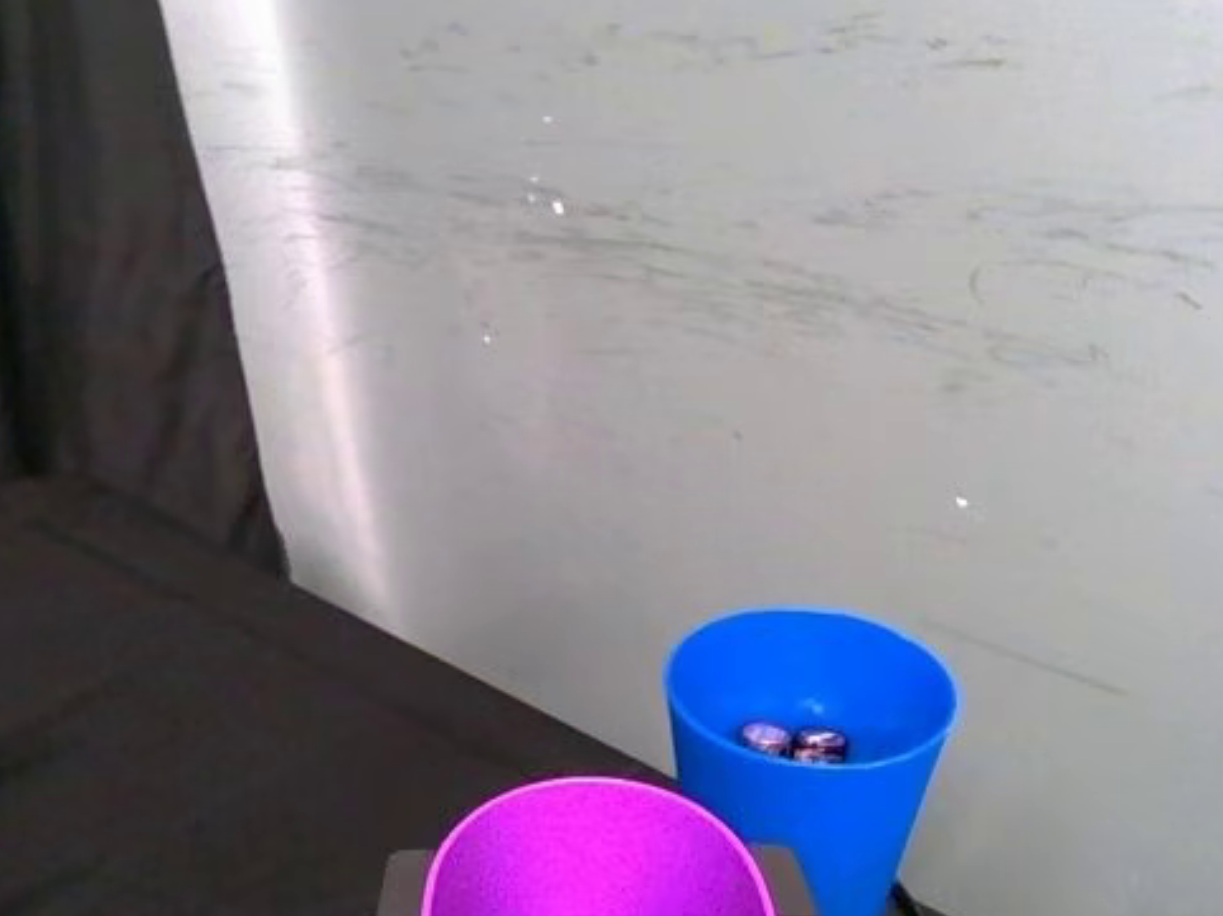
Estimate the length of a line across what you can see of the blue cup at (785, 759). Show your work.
Actual size: about 5.4 cm
Edge pixels: (670, 719), (919, 807)
Size in pixels = sqrt((919 - 670)^2 + (807 - 719)^2) = 264 px
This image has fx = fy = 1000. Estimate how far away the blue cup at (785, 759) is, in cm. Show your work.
Depth = focal length * actual size / size in pixels = 1000 * 5.4 / 264 = 20.5 cm
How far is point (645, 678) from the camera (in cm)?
86.3
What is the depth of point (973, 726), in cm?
64.9
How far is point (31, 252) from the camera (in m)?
0.786
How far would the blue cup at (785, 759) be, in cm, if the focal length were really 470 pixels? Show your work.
Depth = focal length * actual size / size in pixels = 470 * 5.4 / 264 = 9.6 cm
